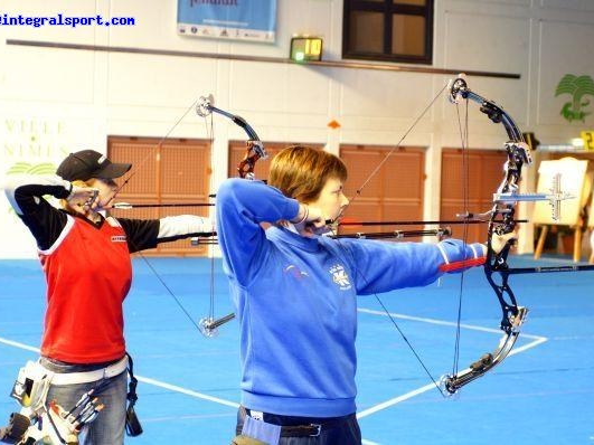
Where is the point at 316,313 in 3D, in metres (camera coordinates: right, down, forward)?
(0.05, 0.26, 3.12)

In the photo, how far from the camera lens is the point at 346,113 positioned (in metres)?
20.0

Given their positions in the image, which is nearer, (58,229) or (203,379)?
(58,229)

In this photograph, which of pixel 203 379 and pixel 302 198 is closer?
pixel 302 198

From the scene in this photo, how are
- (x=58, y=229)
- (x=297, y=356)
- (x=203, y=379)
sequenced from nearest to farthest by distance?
1. (x=297, y=356)
2. (x=58, y=229)
3. (x=203, y=379)

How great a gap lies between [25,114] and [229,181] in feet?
50.2

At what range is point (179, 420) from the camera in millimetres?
6540

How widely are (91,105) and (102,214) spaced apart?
46.4 ft

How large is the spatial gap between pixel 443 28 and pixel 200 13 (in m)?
4.90

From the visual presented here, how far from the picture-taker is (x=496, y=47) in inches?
835

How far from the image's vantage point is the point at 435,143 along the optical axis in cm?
2081

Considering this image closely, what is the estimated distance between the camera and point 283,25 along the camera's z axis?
1939 cm

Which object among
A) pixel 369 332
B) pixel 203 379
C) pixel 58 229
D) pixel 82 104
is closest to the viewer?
pixel 58 229

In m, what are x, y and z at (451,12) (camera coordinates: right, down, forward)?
(2.94, -4.00, 20.80)

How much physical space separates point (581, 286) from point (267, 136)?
6303 millimetres

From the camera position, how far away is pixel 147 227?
4.50 metres

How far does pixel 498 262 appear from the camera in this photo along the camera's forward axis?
3.90 meters

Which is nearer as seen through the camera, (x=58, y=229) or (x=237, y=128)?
(x=58, y=229)

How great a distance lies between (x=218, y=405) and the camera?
7.01 m

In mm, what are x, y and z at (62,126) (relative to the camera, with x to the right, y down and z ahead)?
(-3863, -1573, 17869)

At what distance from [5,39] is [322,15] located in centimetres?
569

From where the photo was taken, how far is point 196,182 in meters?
19.1

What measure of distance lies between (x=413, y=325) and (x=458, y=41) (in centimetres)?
1085
